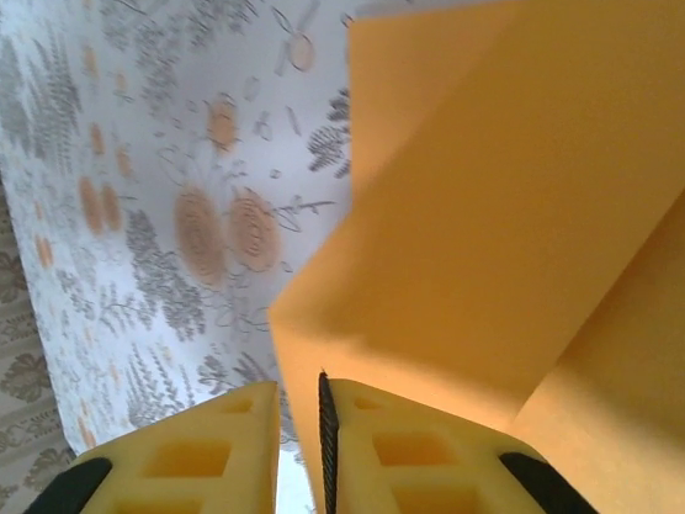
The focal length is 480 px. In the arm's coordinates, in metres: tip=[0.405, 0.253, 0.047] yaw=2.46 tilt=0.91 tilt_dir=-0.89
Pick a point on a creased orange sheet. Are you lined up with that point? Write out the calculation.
Creased orange sheet: at (470, 261)
Spot straight below the gripper: (400, 349)
Gap right in the image ≈ 0.013 m
Gap up in the image ≈ 0.025 m
Image right, in the arm's axes = (cos(yaw), sin(yaw)) = (cos(2.46), sin(2.46)) = (-0.777, 0.630)
Image up, in the arm's axes = (-sin(yaw), cos(yaw)) = (-0.630, -0.777)
Move = gap right × image right + gap up × image up = 0.013 × (-0.777, 0.630) + 0.025 × (-0.630, -0.777) = (-0.026, -0.011) m
Goal = tip + move = (0.405, 0.253) + (-0.026, -0.011) = (0.379, 0.242) m
Distance to move = √((-0.026)² + (-0.011)²) = 0.028 m
Lined up (within 0.02 m)? 0.028 ≥ 0.02, so no
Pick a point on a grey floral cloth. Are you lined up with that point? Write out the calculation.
Grey floral cloth: at (163, 61)
Spot straight below the gripper: (400, 349)
Gap right in the image ≈ -0.127 m
Gap up in the image ≈ 0.069 m
Image right, in the arm's axes = (cos(yaw), sin(yaw)) = (cos(2.46), sin(2.46)) = (-0.777, 0.630)
Image up, in the arm's axes = (-sin(yaw), cos(yaw)) = (-0.630, -0.777)
Move = gap right × image right + gap up × image up = -0.127 × (-0.777, 0.630) + 0.069 × (-0.630, -0.777) = (0.055, -0.134) m
Goal = tip + move = (0.405, 0.253) + (0.055, -0.134) = (0.460, 0.119) m
Distance to move = √(0.055² + (-0.134)²) = 0.145 m
Lined up (within 0.02 m)? 0.145 ≥ 0.02, so no
